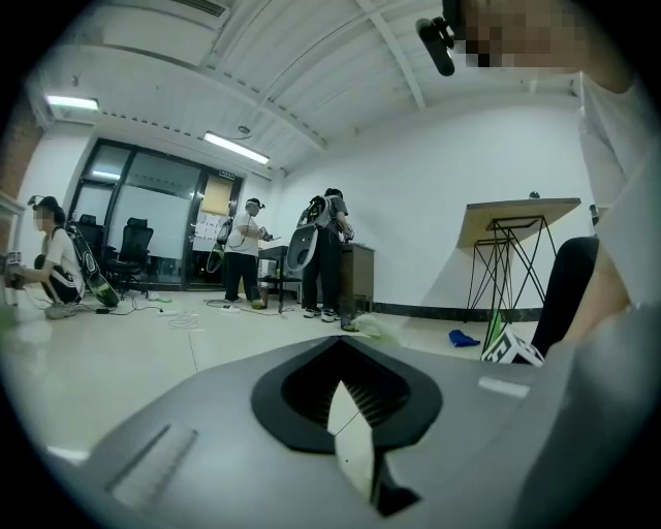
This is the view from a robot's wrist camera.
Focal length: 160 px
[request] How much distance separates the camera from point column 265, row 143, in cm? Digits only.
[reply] 247
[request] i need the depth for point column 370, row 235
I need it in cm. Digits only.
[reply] 191
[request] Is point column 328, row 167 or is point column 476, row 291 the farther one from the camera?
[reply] point column 328, row 167
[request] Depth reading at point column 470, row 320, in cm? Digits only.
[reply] 112
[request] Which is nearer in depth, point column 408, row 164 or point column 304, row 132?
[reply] point column 408, row 164
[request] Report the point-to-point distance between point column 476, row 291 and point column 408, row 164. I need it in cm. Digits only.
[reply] 161
